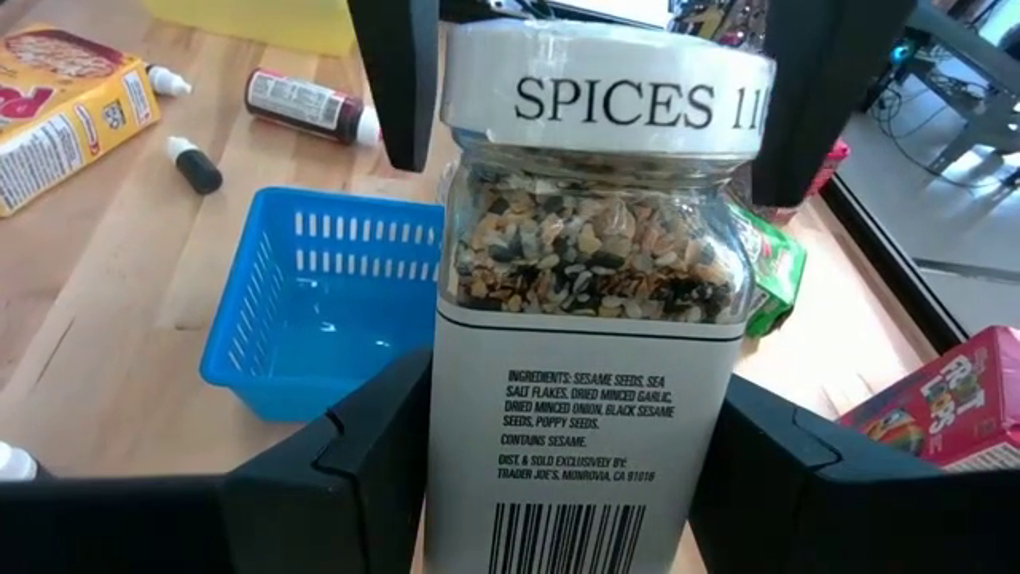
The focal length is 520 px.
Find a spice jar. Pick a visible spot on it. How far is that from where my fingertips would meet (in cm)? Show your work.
Where the fingertips would meet: pixel (558, 371), depth ≈ 10.9 cm
Spice jar: pixel (603, 117), depth ≈ 6.1 cm
Ahead = object depth − fingertip depth = 6.1 − 10.9 = -4.8 cm
Right of the fingertips ≈ 0.1 cm
Down from the fingertips ≈ -3.8 cm
Straight-line distance = √(ahead² + right² + down²) = √((-4.8)² + 0.1² + (-3.8)²) = 6.1 cm
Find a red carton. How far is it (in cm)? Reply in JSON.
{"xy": [944, 415], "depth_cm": 22.1}
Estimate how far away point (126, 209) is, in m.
0.31
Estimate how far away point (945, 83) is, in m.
2.73
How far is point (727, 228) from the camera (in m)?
0.07
